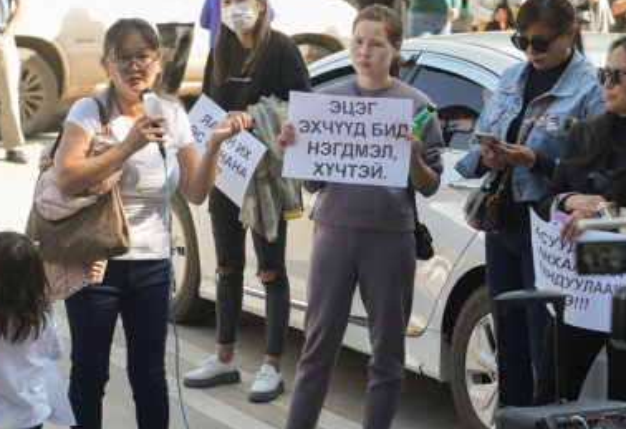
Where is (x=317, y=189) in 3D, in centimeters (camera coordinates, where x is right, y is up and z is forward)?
(2, 10, 628)

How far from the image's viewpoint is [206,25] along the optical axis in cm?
1064

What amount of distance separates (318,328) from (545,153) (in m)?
1.14

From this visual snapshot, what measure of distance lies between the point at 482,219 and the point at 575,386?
78 centimetres

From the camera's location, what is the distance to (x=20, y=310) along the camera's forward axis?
4.93m

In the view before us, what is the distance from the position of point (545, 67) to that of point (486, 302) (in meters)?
1.08

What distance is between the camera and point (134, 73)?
5358mm

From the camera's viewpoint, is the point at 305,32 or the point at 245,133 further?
the point at 305,32

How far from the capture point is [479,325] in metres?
6.41

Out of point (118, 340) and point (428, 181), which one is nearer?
point (428, 181)

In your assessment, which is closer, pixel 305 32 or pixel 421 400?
pixel 421 400

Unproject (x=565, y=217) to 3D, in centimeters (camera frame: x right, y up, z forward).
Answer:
(91, -1, 541)

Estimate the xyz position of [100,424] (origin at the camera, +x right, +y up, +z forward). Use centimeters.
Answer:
(-78, -77, 549)

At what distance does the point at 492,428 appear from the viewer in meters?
6.31

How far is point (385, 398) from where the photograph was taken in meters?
6.04

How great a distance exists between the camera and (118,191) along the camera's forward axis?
17.7ft

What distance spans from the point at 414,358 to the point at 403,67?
4.57ft

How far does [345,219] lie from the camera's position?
600 cm

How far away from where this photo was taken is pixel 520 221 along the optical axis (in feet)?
19.2

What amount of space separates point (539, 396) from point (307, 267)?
2466 millimetres

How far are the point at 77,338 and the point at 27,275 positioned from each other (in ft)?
2.02

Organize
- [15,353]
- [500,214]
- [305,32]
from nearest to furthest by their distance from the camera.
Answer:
[15,353] < [500,214] < [305,32]

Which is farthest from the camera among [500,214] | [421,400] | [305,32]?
[305,32]
